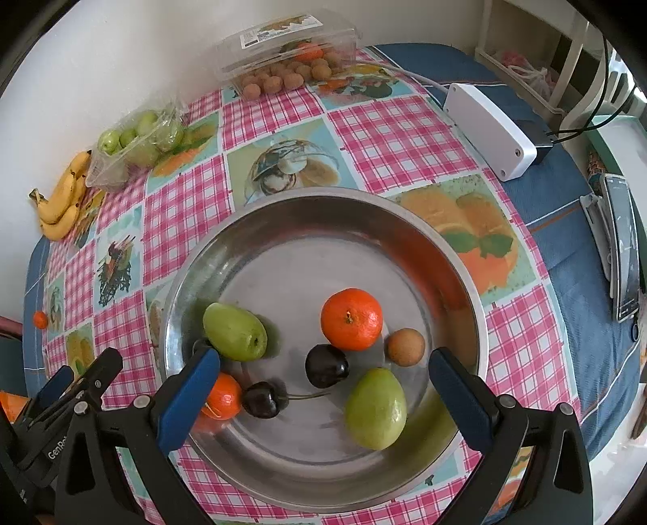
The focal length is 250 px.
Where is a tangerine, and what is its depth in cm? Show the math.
Position in the image: (351, 314)
Opposite edges: (320, 319), (382, 319)
Span in the image = 382 - 320 = 62 px
Real span ≈ 3.8 cm
Depth = focal length · real span / span in the image = 250 · 3.8 / 62 = 15.3 cm
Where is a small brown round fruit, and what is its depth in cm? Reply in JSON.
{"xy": [405, 345], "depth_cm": 14.7}
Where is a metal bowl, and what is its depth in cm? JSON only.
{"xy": [293, 248], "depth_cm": 19.3}
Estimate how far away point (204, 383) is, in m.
0.088
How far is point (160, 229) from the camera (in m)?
0.229
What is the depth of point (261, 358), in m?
0.178
